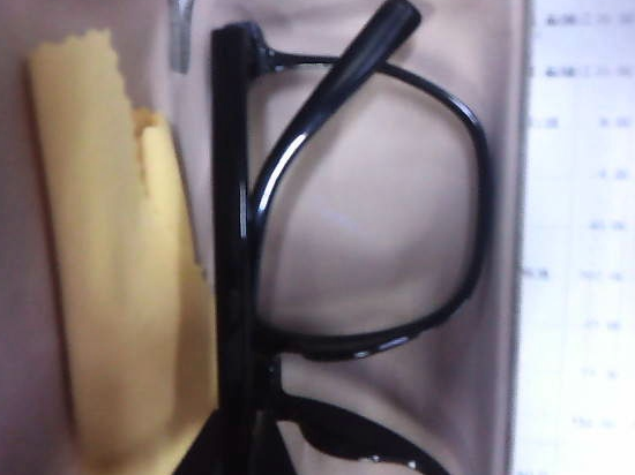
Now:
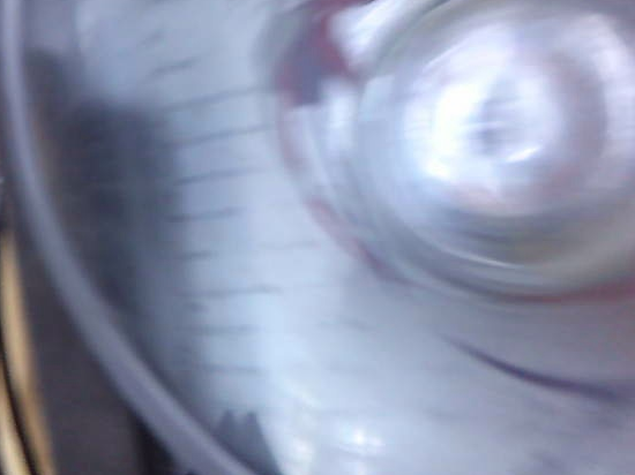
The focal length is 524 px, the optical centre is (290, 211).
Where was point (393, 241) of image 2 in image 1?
out of view
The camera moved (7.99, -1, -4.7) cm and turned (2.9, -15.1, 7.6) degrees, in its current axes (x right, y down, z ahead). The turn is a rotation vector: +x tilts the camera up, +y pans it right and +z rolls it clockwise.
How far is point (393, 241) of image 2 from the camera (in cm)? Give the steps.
Match in image 1: out of view, so can't triangulate
Depth ≈ 13.1 cm
